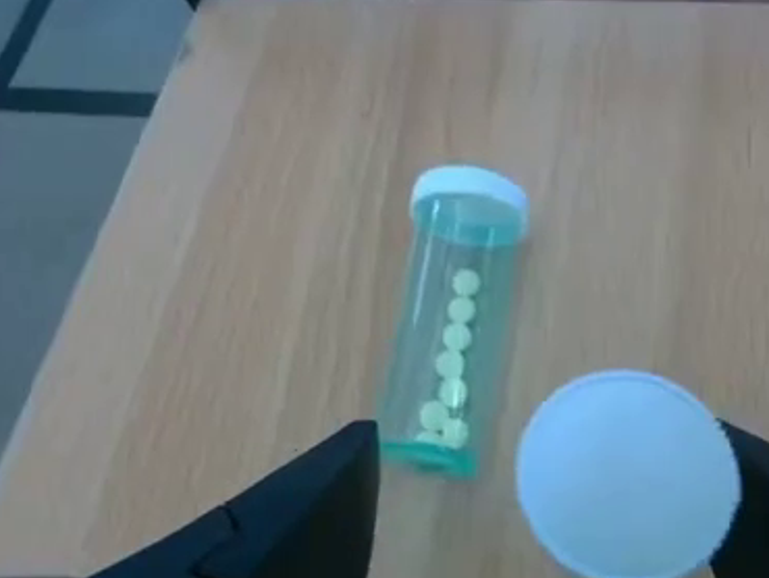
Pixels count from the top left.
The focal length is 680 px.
Using the teal bottle at (454, 327) as the anchor, which vertical direction in the image is the upright white-capped bottle at (628, 479)? Answer up or down.
Options: up | down
Answer:
down
In the photo, is the teal bottle at (454, 327) further right or further left than the upright white-capped bottle at (628, 479)?
Options: right | left
Answer:
left
i'm wondering: would 0.09 m forward take the fingertips past the teal bottle at (454, 327)?
Options: No | Yes
Answer:
Yes
If the robot picked up the upright white-capped bottle at (628, 479) and set it down at the teal bottle at (454, 327), would the object move farther from the camera or closer to the camera?
Options: closer | farther
Answer:
farther
